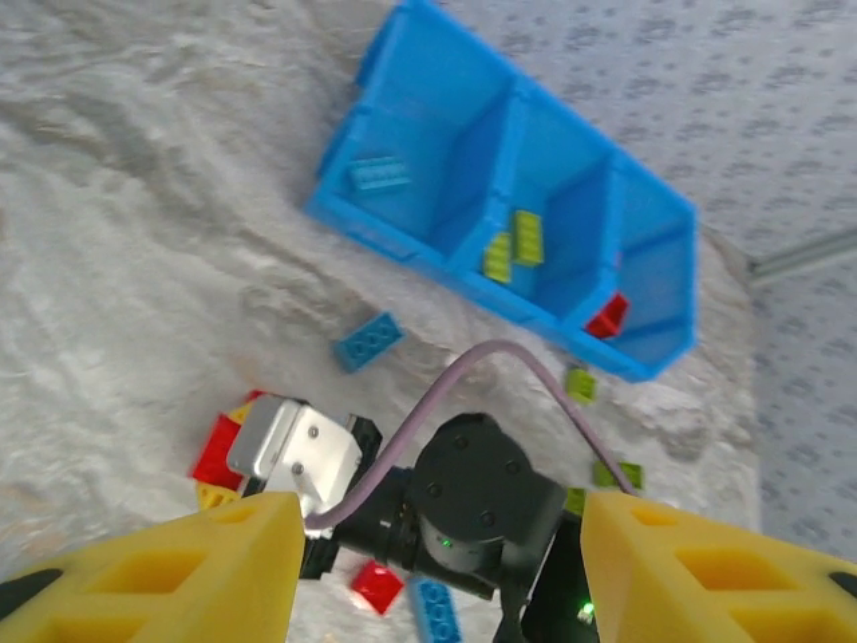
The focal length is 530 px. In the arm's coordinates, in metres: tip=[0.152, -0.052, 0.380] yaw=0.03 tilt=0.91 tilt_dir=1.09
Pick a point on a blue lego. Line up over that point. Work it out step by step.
Blue lego: pixel (376, 335)
Going straight down, the gripper lands at: (182, 499)
Gap right in the picture ~ 0.147 m
Gap up in the picture ~ 0.148 m
Picture right, in the arm's axes = (cos(yaw), sin(yaw)) = (cos(0.03), sin(0.03)) = (1.000, 0.030)
Picture up, in the arm's axes = (-sin(yaw), cos(yaw)) = (-0.030, 1.000)
Move = gap right * picture right + gap up * picture up = 0.147 * (1.000, 0.030) + 0.148 * (-0.030, 1.000) = (0.143, 0.152) m
New position = tip + move = (0.152, -0.052) + (0.143, 0.152) = (0.295, 0.100) m
Distance to move = sqrt(0.143**2 + 0.152**2) = 0.209 m
Lined up to begin with (within 0.02 m)? 0.209 >= 0.02, so no
